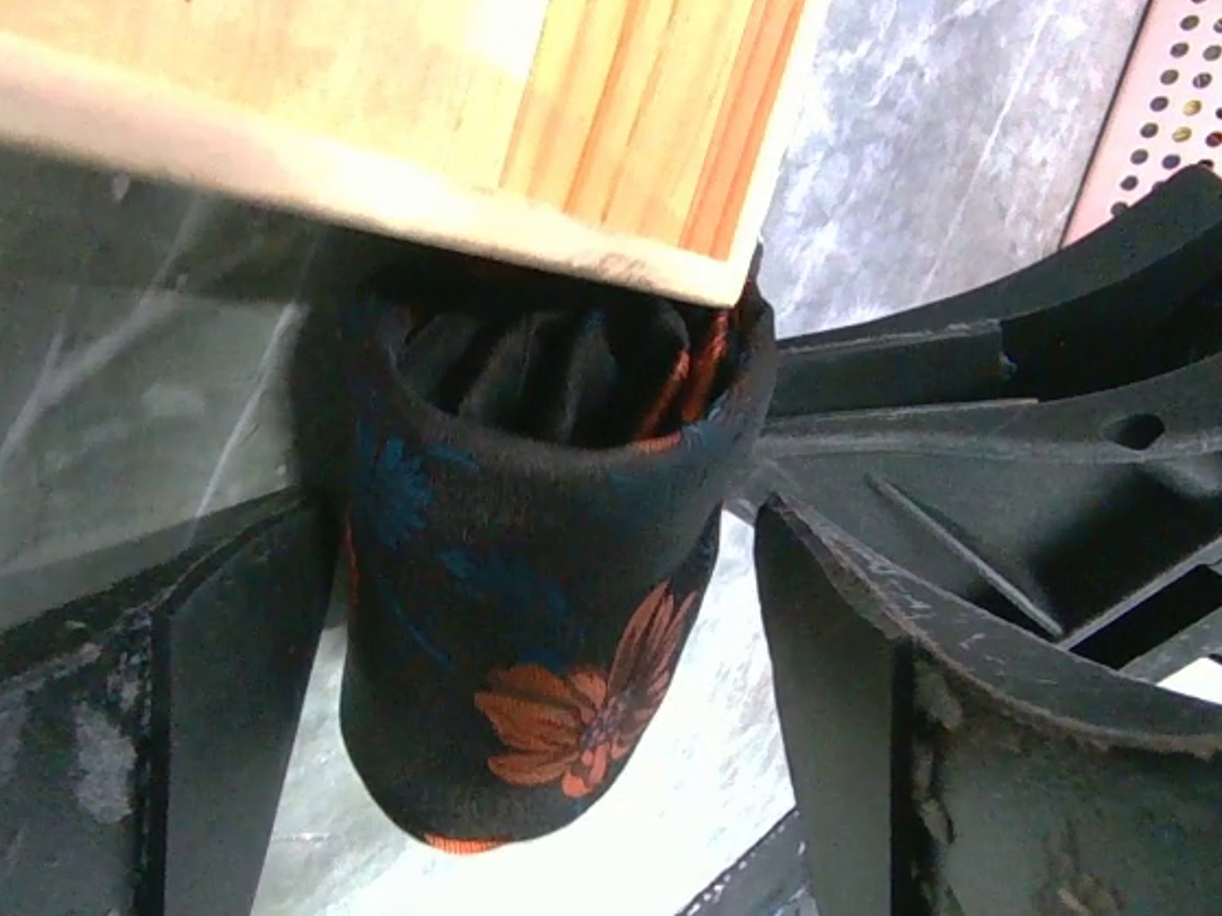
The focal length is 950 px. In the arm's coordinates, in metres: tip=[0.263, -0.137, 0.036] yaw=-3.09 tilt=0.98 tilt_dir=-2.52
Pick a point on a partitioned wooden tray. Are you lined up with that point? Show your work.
Partitioned wooden tray: at (444, 53)
Going straight down, the gripper lands at: (536, 507)
Gap right in the image ≈ 0.005 m, ignoring height (the point only appears left of the landing spot because of the viewpoint)
Gap up in the image ≈ 0.066 m
Image right, in the arm's axes = (cos(yaw), sin(yaw)) = (cos(-3.09), sin(-3.09)) = (-0.999, -0.052)
Image up, in the arm's axes = (-sin(yaw), cos(yaw)) = (0.052, -0.999)
Move = gap right * image right + gap up * image up = 0.005 * (-0.999, -0.052) + 0.066 * (0.052, -0.999) = (-0.002, -0.066) m
Goal = tip + move = (0.263, -0.137) + (-0.002, -0.066) = (0.261, -0.203) m
Distance to move = sqrt((-0.002)^2 + (-0.066)^2) = 0.066 m
Lined up (within 0.02 m)? 0.066 >= 0.02, so no
